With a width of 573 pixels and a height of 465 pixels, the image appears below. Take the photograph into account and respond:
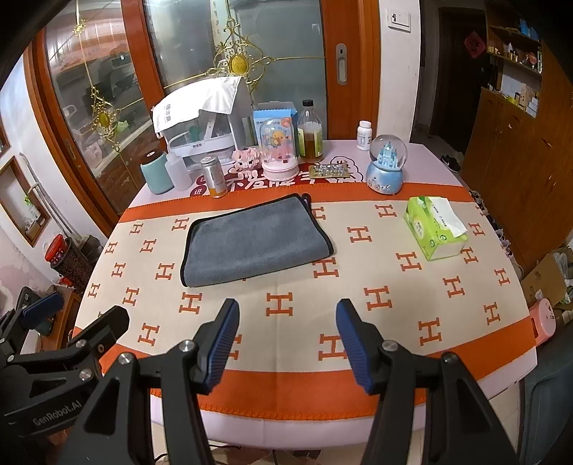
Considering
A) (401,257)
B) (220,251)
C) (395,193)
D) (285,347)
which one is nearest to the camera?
(285,347)

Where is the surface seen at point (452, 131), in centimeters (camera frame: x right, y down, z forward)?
(230.9, -161.1, 210.3)

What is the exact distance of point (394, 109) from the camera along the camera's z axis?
63.6 centimetres

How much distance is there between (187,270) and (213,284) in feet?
0.194

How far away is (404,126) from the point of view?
688 mm

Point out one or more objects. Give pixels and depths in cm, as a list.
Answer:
- tissue pack (433,229): 36.1 cm

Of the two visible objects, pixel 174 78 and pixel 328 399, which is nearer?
pixel 328 399

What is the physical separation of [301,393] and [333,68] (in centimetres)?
88.4

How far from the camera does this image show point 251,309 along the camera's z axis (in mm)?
367

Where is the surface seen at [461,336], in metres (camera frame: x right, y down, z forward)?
(0.313, 0.162, 0.277)

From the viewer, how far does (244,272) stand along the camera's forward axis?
0.398m

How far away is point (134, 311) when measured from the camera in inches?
14.82

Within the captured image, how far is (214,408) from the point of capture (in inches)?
10.19

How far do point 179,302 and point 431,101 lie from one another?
12.118 ft

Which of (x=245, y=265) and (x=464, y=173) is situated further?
(x=464, y=173)

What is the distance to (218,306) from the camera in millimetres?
375

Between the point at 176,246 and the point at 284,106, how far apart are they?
49.0 cm

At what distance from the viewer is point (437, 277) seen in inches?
14.14
